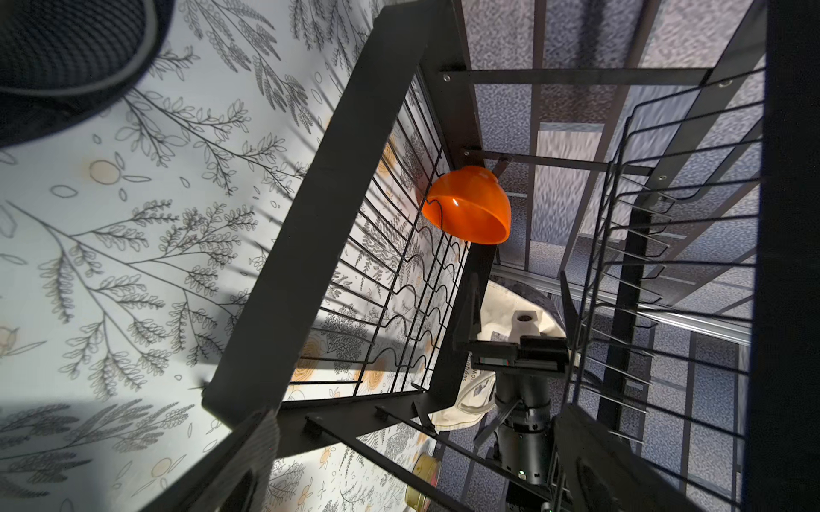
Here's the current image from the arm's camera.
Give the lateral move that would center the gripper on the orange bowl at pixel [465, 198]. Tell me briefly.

That's 5.3 cm to the right.

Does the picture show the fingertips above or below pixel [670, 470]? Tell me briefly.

The fingertips appear above pixel [670, 470] in the picture.

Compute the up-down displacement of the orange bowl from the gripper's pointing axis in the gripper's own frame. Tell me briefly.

Nudge it 0.2 cm up.

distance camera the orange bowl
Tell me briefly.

Approximately 29.8 cm.

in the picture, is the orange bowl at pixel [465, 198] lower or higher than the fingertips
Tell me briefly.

The orange bowl at pixel [465, 198] is higher in the picture.

